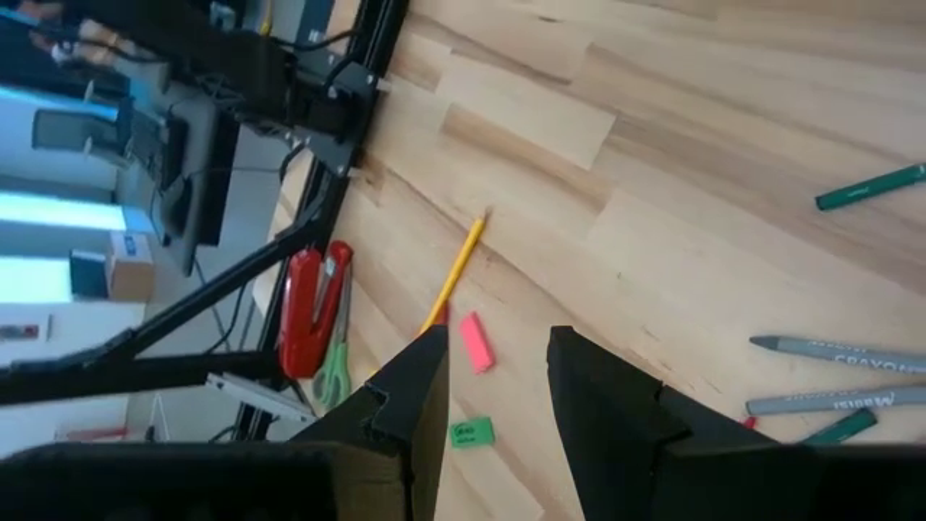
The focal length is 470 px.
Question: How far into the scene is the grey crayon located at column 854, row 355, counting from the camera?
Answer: 0.224 meters

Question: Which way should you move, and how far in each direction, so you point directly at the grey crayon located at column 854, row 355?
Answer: right by 0.181 meters, down by 0.064 meters

